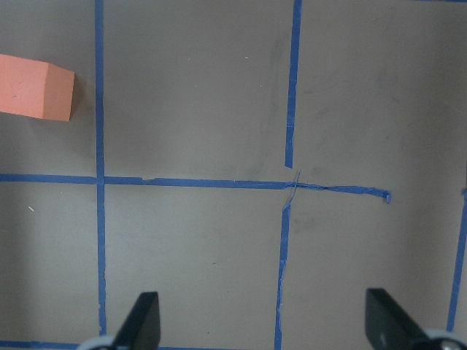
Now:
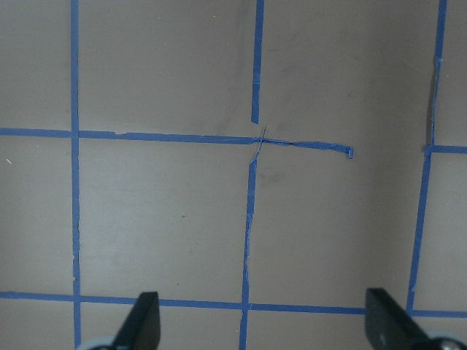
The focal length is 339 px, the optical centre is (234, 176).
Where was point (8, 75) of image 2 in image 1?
[29, 120]
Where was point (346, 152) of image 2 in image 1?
[384, 196]
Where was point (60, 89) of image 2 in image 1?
[85, 134]
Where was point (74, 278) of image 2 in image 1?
[101, 328]
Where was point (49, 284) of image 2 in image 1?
[74, 334]
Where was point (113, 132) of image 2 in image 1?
[140, 178]
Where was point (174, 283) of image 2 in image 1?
[204, 331]
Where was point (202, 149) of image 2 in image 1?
[233, 194]
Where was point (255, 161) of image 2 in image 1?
[288, 206]
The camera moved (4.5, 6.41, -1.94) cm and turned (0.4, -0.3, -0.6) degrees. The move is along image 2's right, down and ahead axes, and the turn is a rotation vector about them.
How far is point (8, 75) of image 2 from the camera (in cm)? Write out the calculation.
Same point in image 1: (29, 120)
Lens distortion: small
With the camera's turn undone = (29, 120) rotated by (-0.4, 0.3, 0.6) degrees = (32, 120)
Parallax in y = 120 - 75 = 45 px
Pixels from centre = 120 - 176 = -56 px
Depth = (focal length * move down - pixels from centre * move ahead) / parallax = (339 * 6.41 - (-56) * (-1.94)) / 45 = (2172.99 - 108.64) / 45 = 2064.35 / 45 = 45.9 cm
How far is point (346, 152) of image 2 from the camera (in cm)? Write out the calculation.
Same point in image 1: (384, 196)
Lens distortion: small
With the camera's turn undone = (384, 196) rotated by (-0.4, 0.3, 0.6) degrees = (386, 200)
Parallax in y = 200 - 152 = 48 px
Pixels from centre = 200 - 176 = 24 px
Depth = (focal length * move down - pixels from centre * move ahead) / parallax = (339 * 6.41 - 24 * (-1.94)) / 48 = (2172.99 - (-46.56)) / 48 = 2219.55 / 48 = 46.2 cm
